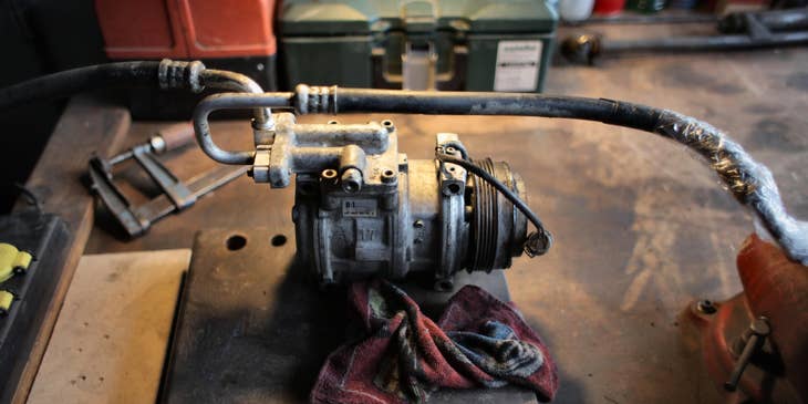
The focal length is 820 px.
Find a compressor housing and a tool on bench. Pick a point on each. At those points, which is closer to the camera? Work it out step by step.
Compressor housing: pixel (389, 204), depth: about 80.0 cm
Tool on bench: pixel (159, 176), depth: about 116.4 cm
Depths: 80.0 < 116.4
Closer to the camera: compressor housing
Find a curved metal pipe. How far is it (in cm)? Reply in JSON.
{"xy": [230, 105], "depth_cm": 78.6}
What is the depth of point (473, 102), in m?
0.805
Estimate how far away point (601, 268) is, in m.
1.071
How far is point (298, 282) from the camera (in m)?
0.906
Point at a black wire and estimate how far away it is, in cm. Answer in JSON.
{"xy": [534, 238], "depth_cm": 82.7}
